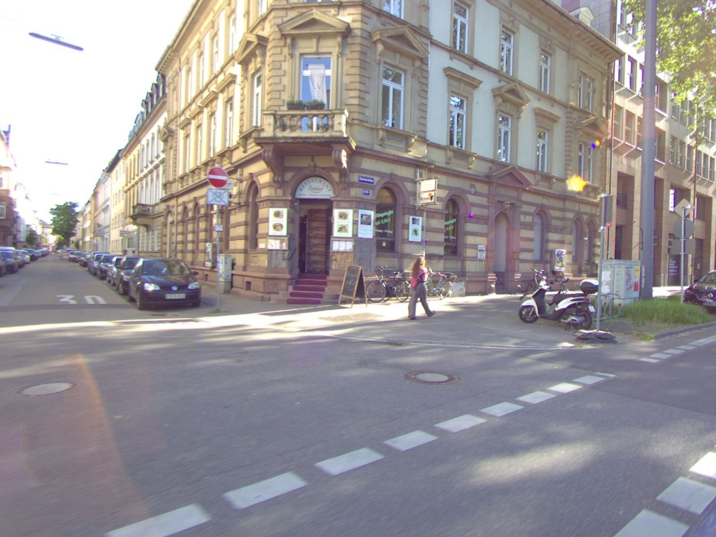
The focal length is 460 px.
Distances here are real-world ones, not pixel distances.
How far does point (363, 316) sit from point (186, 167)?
19223mm

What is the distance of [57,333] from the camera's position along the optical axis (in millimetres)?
8627

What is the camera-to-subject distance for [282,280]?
50.2 feet

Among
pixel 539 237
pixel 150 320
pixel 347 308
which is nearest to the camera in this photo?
pixel 150 320

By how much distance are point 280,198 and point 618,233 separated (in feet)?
70.1

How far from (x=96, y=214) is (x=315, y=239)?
7485 cm

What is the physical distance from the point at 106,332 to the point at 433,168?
12.3 m

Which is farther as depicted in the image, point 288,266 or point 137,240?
point 137,240

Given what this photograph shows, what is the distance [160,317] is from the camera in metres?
11.4

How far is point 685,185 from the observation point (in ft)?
115

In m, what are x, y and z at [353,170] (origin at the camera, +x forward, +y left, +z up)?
(14.91, 0.12, 3.09)

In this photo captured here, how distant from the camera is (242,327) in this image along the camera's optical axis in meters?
9.83

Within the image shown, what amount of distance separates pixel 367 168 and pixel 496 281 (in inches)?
320

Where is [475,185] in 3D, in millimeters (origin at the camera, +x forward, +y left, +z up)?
(18862, -4903, 3345)

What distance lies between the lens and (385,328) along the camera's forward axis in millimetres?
10006

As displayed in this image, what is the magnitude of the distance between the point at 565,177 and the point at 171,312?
19.7 m

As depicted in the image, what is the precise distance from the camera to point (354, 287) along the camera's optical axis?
14.1 metres

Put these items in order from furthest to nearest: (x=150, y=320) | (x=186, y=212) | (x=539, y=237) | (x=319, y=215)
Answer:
1. (x=186, y=212)
2. (x=539, y=237)
3. (x=319, y=215)
4. (x=150, y=320)

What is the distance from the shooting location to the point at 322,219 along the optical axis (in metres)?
17.4

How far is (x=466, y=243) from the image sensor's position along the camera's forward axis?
18.7m

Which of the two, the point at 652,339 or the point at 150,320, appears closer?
the point at 652,339

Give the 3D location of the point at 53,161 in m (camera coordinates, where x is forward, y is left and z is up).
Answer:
(30.89, 20.13, 6.84)

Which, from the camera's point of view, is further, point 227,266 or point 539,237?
point 539,237
